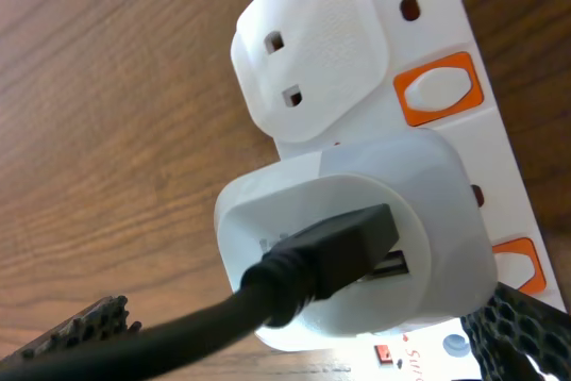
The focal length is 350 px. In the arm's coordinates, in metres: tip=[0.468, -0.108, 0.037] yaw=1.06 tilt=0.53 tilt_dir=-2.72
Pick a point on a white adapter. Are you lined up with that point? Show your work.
White adapter: at (402, 171)
Going straight down, the gripper lands at: (284, 316)
Error right in the image ≈ 0.030 m
Error up in the image ≈ 0.041 m
Image right, in the arm's axes = (cos(yaw), sin(yaw)) = (cos(1.06), sin(1.06)) = (0.489, 0.872)
Image up, in the arm's axes = (-sin(yaw), cos(yaw)) = (-0.872, 0.489)
Move = error right × image right + error up × image up = 0.030 × (0.489, 0.872) + 0.041 × (-0.872, 0.489) = (-0.021, 0.046) m
New position = tip + move = (0.468, -0.108) + (-0.021, 0.046) = (0.447, -0.062) m
Distance to move = √((-0.021)² + 0.046²) = 0.051 m
Lined up (within 0.02 m)? 0.051 ≥ 0.02, so no
